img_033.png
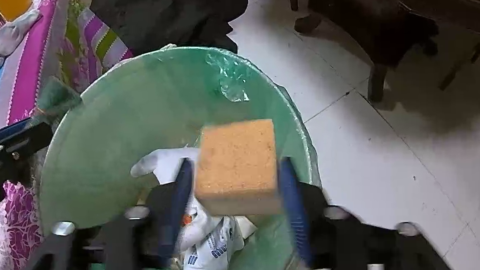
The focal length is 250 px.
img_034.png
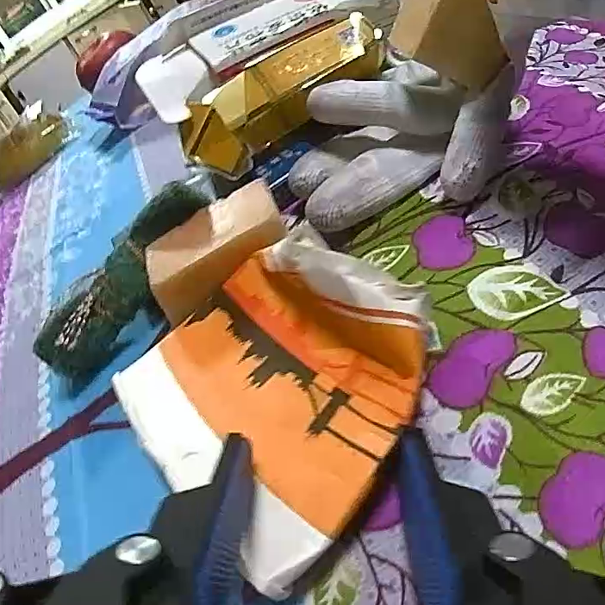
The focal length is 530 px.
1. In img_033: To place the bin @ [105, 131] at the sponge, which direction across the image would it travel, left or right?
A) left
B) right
B) right
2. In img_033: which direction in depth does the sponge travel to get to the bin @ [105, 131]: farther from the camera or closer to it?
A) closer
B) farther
B) farther
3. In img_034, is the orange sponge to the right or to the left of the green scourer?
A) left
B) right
B) right
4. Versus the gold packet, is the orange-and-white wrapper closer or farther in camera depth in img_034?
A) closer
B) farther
A) closer
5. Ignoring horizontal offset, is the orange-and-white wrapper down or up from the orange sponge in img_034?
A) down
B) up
A) down
